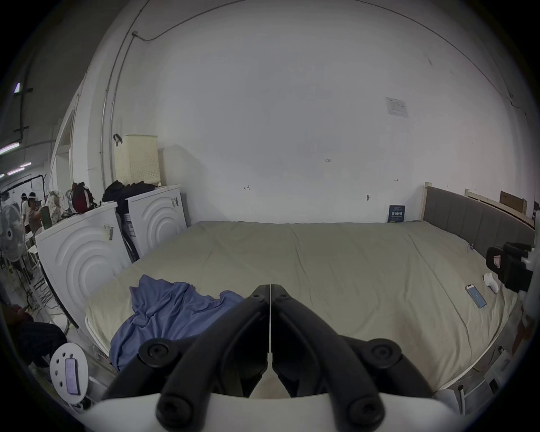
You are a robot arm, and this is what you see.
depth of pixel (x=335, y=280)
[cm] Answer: 53.4 cm
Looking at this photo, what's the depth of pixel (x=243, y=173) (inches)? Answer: 48.7 in
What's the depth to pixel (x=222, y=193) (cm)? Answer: 131.6 cm
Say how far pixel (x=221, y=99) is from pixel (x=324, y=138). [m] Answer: 0.918 m
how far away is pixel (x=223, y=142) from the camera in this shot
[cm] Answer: 118.5 cm
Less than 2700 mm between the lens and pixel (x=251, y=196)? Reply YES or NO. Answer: YES
